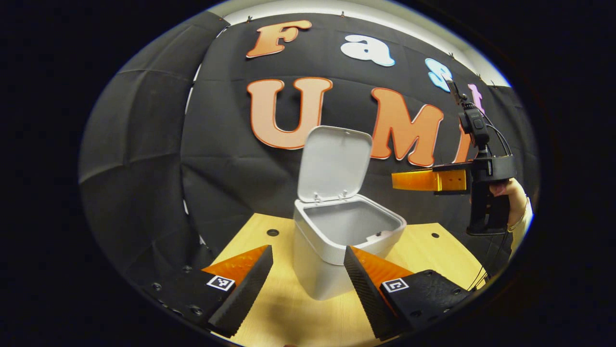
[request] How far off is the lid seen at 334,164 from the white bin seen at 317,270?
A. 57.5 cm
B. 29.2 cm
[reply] B
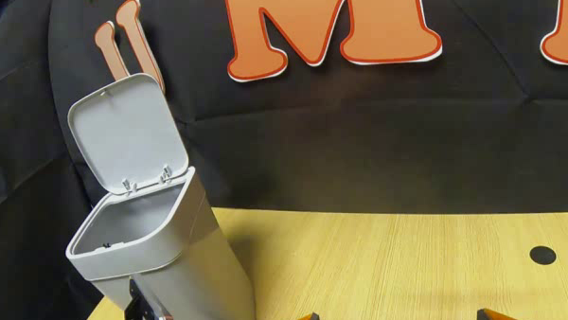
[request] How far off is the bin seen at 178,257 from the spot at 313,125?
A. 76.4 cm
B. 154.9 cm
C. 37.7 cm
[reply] C
